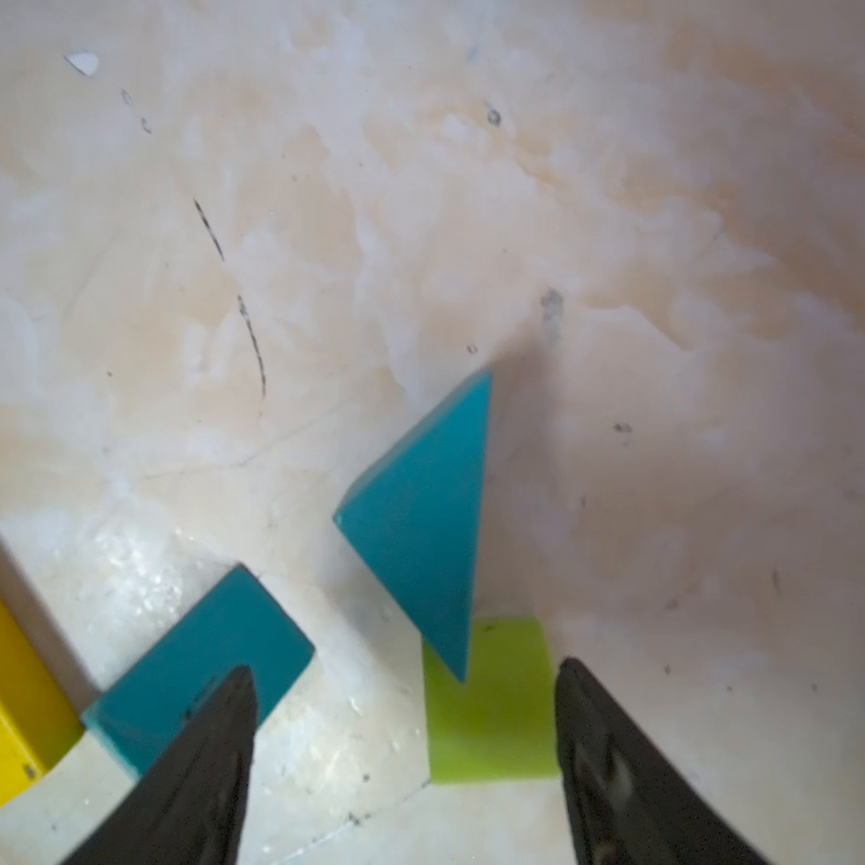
Operator: A graduated filter darkens the photo progressively toward its top edge. Which of the teal block at (x=205, y=668) or the teal triangle gets darkened more?
Robot: the teal triangle
Operator: In pixel coordinates with the origin at the top-left and y increasing downward, which has the smaller y value: the lime-green block at (x=497, y=704) or the teal triangle?
Robot: the teal triangle
Operator: Which is horizontally closer to the image's right edge, the teal block at (x=205, y=668) or the teal triangle?
Robot: the teal triangle
Operator: To line the teal block at (x=205, y=668) up horizontally with the teal triangle in the image, which way should it not slide, right or left?
Robot: left
